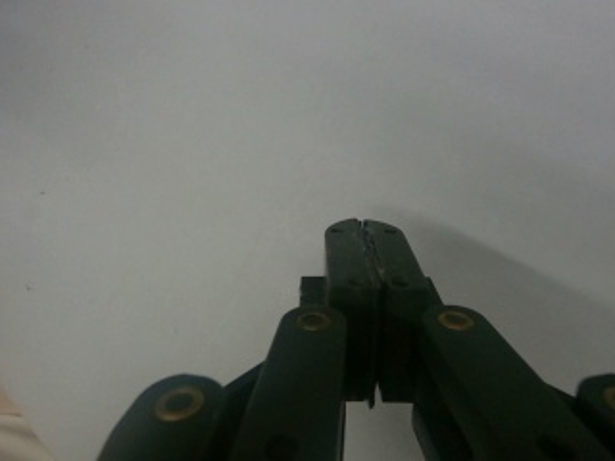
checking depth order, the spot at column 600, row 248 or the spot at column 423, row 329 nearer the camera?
spot at column 423, row 329
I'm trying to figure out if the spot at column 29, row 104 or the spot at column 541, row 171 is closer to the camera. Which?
spot at column 541, row 171
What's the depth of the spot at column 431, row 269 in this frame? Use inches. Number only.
4.8
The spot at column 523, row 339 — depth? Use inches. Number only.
4.3
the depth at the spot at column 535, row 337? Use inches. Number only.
4.2
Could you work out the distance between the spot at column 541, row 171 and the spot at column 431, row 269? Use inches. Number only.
1.6
